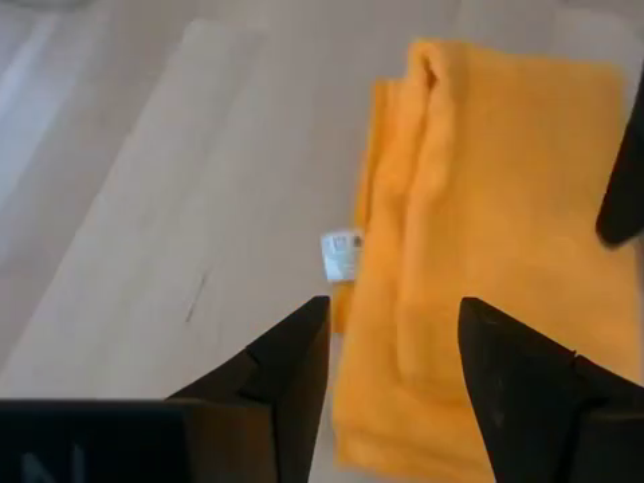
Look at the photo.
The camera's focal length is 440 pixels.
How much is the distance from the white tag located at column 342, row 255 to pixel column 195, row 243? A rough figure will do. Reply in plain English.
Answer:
roughly 0.07 m
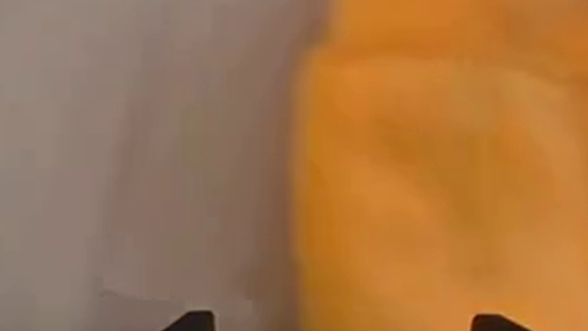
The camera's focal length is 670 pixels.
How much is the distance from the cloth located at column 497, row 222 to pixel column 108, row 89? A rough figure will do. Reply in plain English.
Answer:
roughly 0.09 m
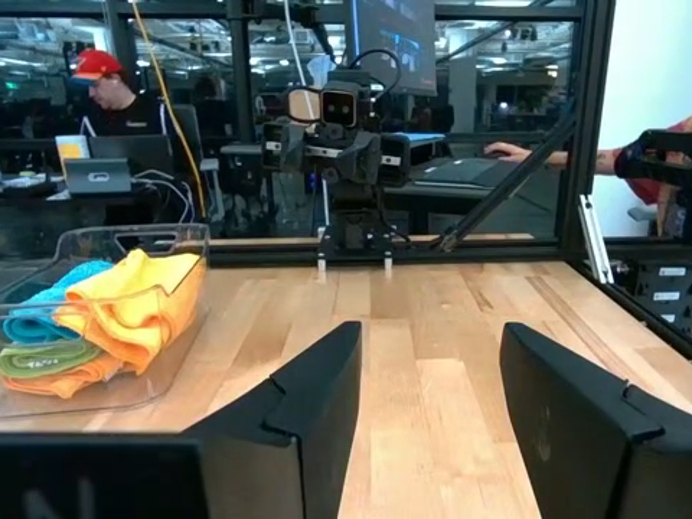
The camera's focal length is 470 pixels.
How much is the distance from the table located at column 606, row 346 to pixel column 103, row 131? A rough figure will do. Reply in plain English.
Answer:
roughly 2.36 m
